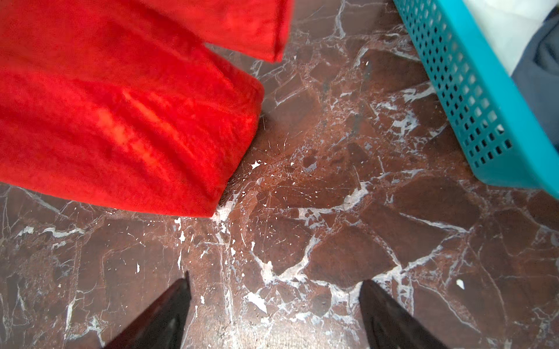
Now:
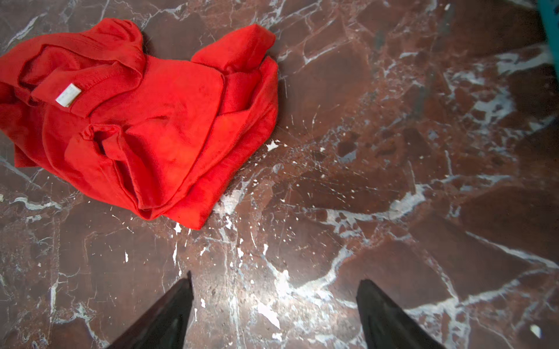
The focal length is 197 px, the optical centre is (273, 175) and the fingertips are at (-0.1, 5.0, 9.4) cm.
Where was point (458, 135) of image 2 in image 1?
[385, 145]
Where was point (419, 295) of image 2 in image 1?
[372, 268]
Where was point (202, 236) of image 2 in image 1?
[202, 242]
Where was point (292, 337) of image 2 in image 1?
[277, 319]
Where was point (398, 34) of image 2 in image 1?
[337, 82]
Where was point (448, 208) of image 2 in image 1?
[385, 196]
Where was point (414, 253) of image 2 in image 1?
[365, 234]
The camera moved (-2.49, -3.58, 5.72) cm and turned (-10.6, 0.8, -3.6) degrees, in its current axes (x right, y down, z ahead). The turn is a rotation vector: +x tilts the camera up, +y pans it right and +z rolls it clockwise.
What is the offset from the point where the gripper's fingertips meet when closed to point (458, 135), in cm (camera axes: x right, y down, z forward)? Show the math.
In image 1: (385, 145)
Lens distortion: small
Without the rotation = (385, 145) rotated by (10.6, -0.8, 3.6) degrees = (389, 114)
Shift in x = 389 - 458 = -69 px
Pixels from centre = 389 - 273 = 116 px
Depth = (focal length * move right - pixels from centre * move ahead) / shift = (197 * (-2.49) - 116 * 5.72) / (-69) = (-490.53 - 663.52) / (-69) = -1154.05 / (-69) = 16.7 cm
Right of the camera: about 15.8 cm
Down from the camera: about -3.2 cm
Offset = (right, down, depth) - fingertips = (15.8, -3.2, 16.7) - (-0.1, 5.0, 9.4) = (15.9, -8.2, 7.3) cm
Between the fingers? no
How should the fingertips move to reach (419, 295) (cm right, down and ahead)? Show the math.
In image 1: (372, 268)
Lens distortion: small
Without the rotation = (372, 268) rotated by (10.6, -0.8, 3.6) degrees = (358, 232)
Shift in y = 232 - 295 = -63 px
Pixels from centre = 232 - 175 = 57 px
Depth = (focal length * move down - pixels from centre * move ahead) / shift = (197 * (-3.58) - 57 * 5.72) / (-63) = (-705.26 - 326.04) / (-63) = -1031.3 / (-63) = 16.4 cm
Right of the camera: about 12.3 cm
Down from the camera: about 9.5 cm
Offset = (right, down, depth) - fingertips = (12.3, 9.5, 16.4) - (-0.1, 5.0, 9.4) = (12.4, 4.5, 7.0) cm
Between the fingers? no
